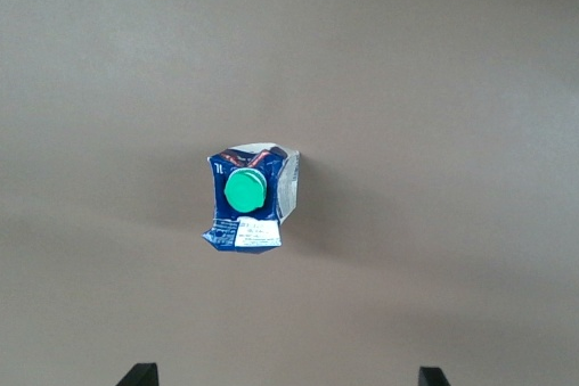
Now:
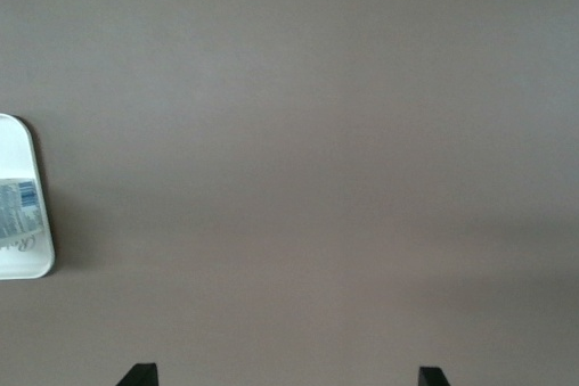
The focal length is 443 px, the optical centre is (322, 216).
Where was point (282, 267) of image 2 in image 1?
[164, 264]
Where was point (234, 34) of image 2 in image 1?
[159, 18]
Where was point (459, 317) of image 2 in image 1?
[332, 348]
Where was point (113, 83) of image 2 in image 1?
[19, 36]
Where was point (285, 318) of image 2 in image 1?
[158, 317]
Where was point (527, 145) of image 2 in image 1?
[426, 194]
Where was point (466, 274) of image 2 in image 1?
[346, 308]
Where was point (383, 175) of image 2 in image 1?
hidden
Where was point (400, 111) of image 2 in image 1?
[312, 133]
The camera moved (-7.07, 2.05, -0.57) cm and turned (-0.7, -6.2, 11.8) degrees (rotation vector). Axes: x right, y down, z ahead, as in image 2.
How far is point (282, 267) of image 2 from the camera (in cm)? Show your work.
In image 1: (164, 264)
Lens distortion: small
With the camera's turn undone = (164, 264) rotated by (0.7, 6.2, -11.8) degrees = (228, 283)
Parallax in x = 228 − 282 = -54 px
Pixels from centre = 228 − 322 = -94 px
Depth = (focal length × move right − pixels from centre × move ahead) / parallax = (443 × (-7.07) − (-94) × (-0.57)) / (-54) = (-3132.01 − 53.58) / (-54) = -3185.59 / (-54) = 59.0 cm
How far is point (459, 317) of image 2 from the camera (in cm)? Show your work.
In image 1: (332, 348)
Lens distortion: small
With the camera's turn undone = (332, 348) rotated by (0.7, 6.2, -11.8) degrees = (406, 334)
Parallax in x = 406 − 459 = -53 px
Pixels from centre = 406 − 322 = 84 px
Depth = (focal length × move right − pixels from centre × move ahead) / parallax = (443 × (-7.07) − 84 × (-0.57)) / (-53) = (-3132.01 − (-47.88)) / (-53) = -3084.13 / (-53) = 58.2 cm
